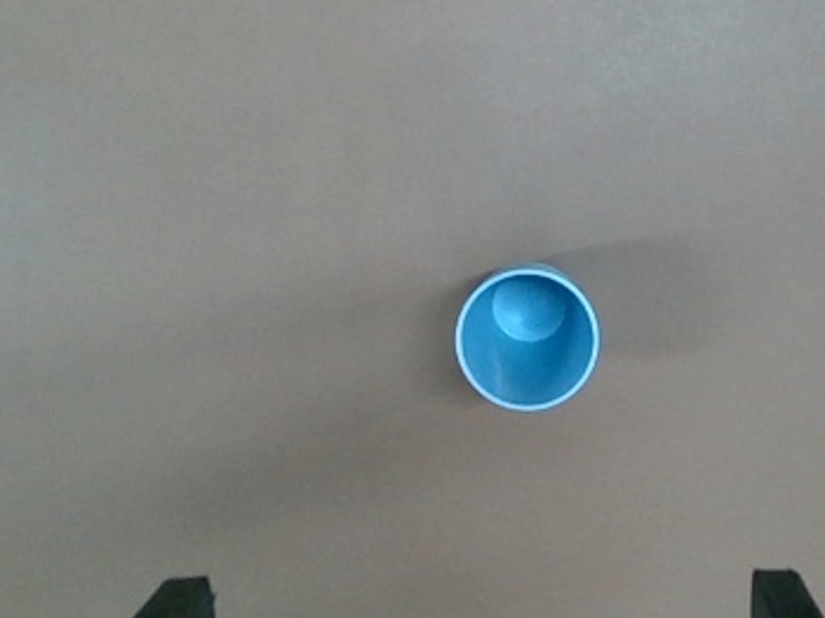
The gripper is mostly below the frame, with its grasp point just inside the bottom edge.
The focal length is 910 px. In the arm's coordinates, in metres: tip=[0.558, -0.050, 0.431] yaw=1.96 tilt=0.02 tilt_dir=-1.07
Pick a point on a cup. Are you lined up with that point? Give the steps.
Cup: at (527, 341)
Going straight down, the gripper lands at: (536, 278)
Gap right in the picture ≈ -0.007 m
Gap up in the picture ≈ -0.046 m
Picture right, in the arm's axes = (cos(yaw), sin(yaw)) = (cos(1.96), sin(1.96)) = (-0.379, 0.925)
Picture up, in the arm's axes = (-sin(yaw), cos(yaw)) = (-0.925, -0.379)
Move = gap right × picture right + gap up × picture up = -0.007 × (-0.379, 0.925) + (-0.046) × (-0.925, -0.379) = (0.045, 0.011) m
Target = tip + move = (0.558, -0.050) + (0.045, 0.011) = (0.603, -0.039) m
Distance to move = √(0.045² + 0.011²) = 0.046 m
Lined up (within 0.02 m)? 0.046 ≥ 0.02, so no
